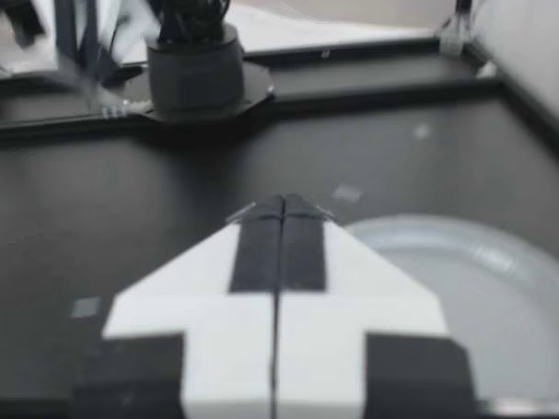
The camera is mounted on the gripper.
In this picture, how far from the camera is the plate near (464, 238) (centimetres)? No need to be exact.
About 56 centimeters.
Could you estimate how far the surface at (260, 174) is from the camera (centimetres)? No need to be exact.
About 69 centimeters.
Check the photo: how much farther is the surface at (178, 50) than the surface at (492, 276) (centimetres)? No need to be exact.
About 23 centimeters.
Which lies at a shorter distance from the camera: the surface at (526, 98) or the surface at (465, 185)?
The surface at (465, 185).
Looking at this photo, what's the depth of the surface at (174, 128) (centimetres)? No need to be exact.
About 78 centimeters.
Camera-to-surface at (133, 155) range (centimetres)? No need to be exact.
About 74 centimeters.
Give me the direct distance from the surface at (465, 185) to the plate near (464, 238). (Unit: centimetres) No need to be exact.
About 11 centimeters.
